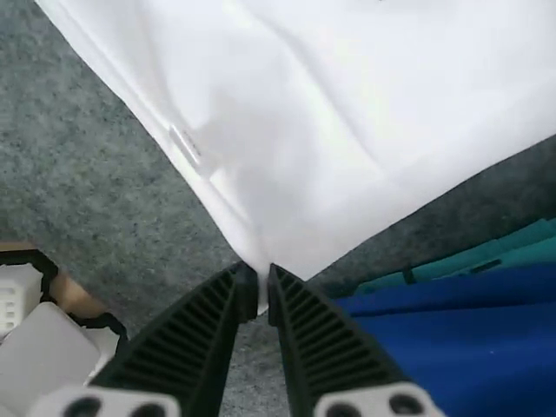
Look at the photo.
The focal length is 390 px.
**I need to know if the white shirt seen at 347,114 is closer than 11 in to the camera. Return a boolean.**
True

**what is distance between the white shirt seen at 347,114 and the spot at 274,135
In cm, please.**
The distance is about 3.0 cm.

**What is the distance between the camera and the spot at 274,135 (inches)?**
Roughly 6.1 in.

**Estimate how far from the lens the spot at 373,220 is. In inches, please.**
6.7 in.

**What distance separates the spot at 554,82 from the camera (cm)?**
Close to 14.7 cm.

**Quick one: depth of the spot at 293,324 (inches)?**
I'd say 4.0 in.

